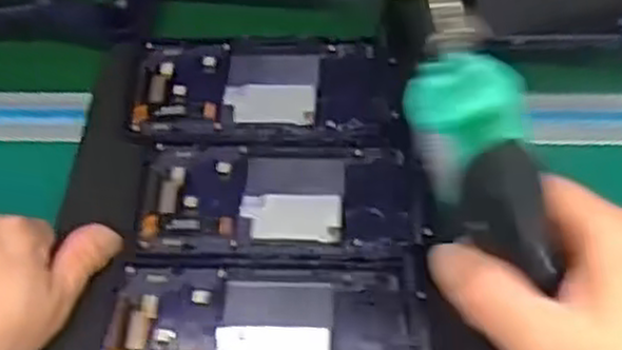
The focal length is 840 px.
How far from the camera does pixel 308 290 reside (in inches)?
17.70

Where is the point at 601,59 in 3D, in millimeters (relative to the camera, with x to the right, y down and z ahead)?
(188, -75, 540)

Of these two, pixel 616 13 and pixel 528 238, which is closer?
pixel 528 238

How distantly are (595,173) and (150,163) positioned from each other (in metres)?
0.62

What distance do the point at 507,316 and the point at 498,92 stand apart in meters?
0.08

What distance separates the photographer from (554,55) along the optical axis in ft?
1.77

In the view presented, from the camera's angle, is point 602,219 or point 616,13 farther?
point 616,13

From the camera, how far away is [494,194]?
0.995 feet

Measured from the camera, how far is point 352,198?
0.48 meters

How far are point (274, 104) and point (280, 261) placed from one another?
0.11 meters

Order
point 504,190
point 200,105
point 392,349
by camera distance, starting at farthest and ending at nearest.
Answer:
point 200,105, point 392,349, point 504,190

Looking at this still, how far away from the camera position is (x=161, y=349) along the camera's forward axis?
16.94 inches

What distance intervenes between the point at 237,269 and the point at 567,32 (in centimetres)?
26.3

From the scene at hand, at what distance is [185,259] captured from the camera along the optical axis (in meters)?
0.46

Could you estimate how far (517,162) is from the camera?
0.983ft

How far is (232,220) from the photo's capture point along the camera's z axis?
0.47 meters

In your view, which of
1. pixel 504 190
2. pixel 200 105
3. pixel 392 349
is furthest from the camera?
pixel 200 105

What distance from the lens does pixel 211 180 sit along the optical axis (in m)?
0.49

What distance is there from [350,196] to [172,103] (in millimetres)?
127

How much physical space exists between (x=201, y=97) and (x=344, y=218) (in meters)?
0.12

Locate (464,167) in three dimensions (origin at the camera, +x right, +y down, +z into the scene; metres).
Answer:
(0.055, -0.003, 0.297)

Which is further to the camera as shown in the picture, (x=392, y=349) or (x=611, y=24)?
(x=611, y=24)

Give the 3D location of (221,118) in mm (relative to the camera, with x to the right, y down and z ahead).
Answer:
(-55, -35, 514)
